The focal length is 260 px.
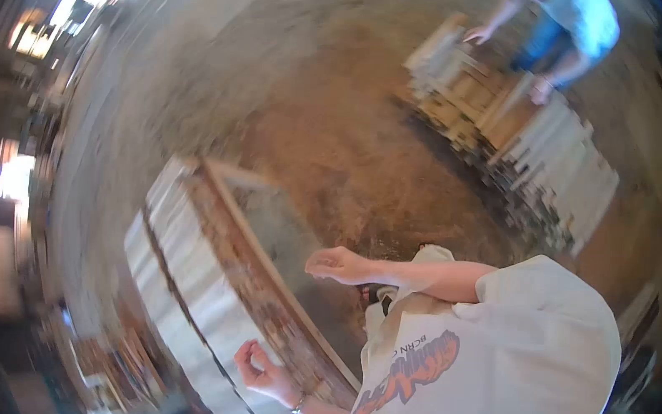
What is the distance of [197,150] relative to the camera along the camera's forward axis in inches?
75.25

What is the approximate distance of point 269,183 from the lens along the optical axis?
1676mm

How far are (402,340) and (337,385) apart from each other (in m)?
0.484

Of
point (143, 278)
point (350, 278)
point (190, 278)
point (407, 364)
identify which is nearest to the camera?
point (407, 364)

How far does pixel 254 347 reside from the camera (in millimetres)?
374

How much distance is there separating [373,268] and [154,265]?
0.842m

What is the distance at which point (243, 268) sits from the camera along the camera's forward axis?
0.755 meters

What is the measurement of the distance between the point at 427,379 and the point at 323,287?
1.282m

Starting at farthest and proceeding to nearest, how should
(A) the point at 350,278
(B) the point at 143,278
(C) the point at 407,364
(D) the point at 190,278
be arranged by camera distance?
(B) the point at 143,278 → (D) the point at 190,278 → (A) the point at 350,278 → (C) the point at 407,364

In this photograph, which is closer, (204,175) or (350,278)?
(350,278)

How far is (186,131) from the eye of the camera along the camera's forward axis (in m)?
1.944

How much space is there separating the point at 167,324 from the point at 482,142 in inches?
57.60

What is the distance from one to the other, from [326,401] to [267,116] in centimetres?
176.3

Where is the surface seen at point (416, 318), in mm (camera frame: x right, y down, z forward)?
(145, 187, 386)

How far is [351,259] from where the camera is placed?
0.478 metres

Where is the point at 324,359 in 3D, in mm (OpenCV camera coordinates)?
(-15, 479, 704)

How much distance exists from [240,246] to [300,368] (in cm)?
43.9

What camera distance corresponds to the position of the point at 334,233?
4.817ft

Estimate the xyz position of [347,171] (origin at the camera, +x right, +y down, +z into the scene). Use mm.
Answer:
(98, -210, 1500)

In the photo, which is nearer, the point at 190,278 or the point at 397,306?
the point at 397,306

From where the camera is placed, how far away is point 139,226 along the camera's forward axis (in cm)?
87.5

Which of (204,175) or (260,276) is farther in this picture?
(204,175)

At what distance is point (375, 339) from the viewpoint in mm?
475
